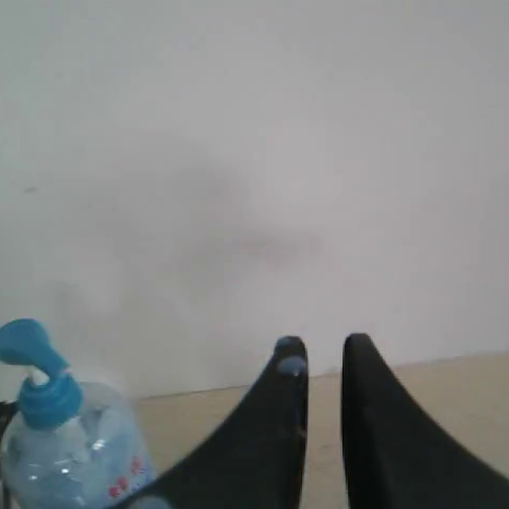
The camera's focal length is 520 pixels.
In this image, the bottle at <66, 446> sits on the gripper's left.
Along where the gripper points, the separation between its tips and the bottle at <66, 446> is 150 mm.
